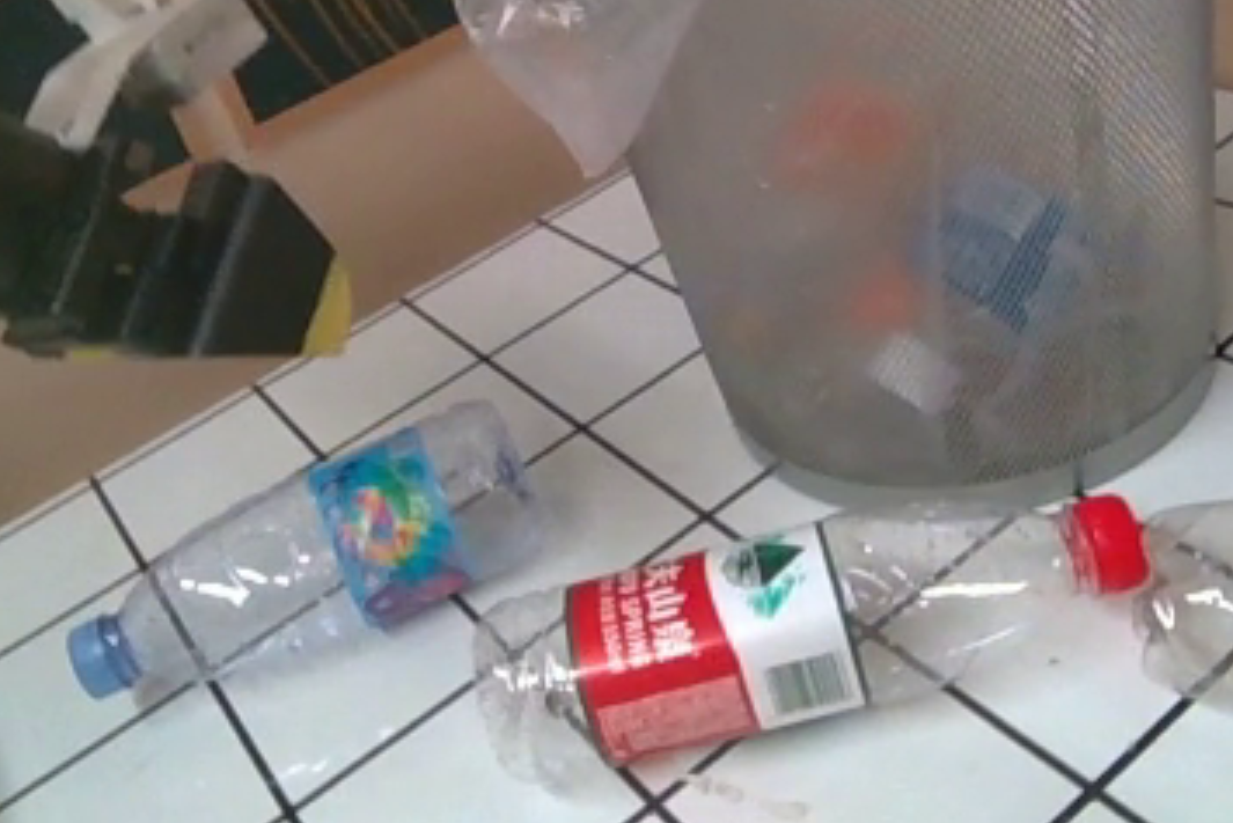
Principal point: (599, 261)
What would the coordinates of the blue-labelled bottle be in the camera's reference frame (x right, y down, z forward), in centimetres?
[-8.6, 10.7, 54.0]
